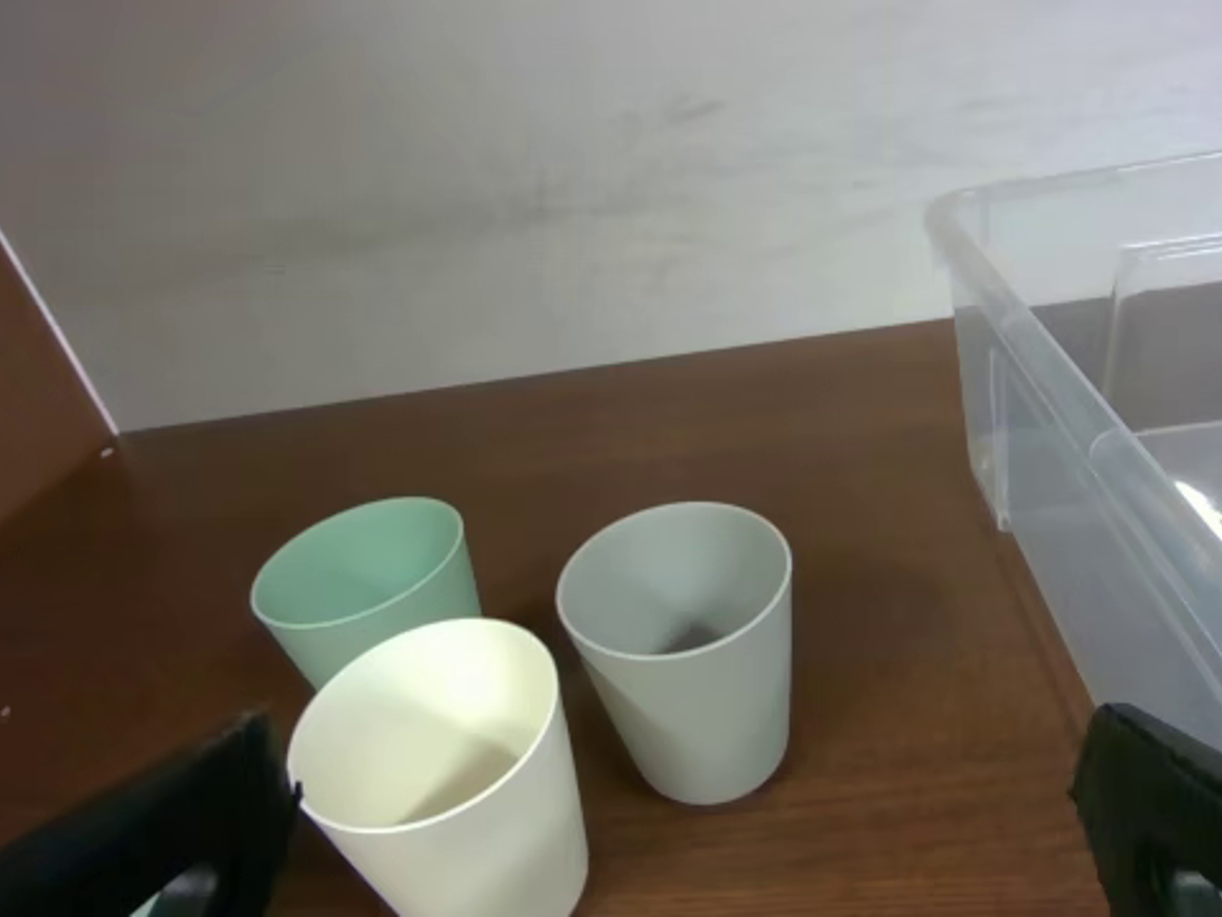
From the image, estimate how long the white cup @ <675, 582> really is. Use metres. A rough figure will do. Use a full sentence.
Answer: The overall length of the white cup @ <675, 582> works out to 0.10 m.
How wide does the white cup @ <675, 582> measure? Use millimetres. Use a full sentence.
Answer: The real width of the white cup @ <675, 582> is roughly 64 mm.
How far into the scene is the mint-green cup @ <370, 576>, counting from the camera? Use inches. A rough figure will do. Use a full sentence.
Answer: The mint-green cup @ <370, 576> is at a depth of 14 in.
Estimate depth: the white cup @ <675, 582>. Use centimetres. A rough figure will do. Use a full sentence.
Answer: In this image, the depth of the white cup @ <675, 582> is roughly 31 cm.
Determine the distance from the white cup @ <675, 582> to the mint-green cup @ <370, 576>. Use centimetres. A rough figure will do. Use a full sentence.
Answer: The estimated distance from the mint-green cup @ <370, 576> to the white cup @ <675, 582> is 13 cm.
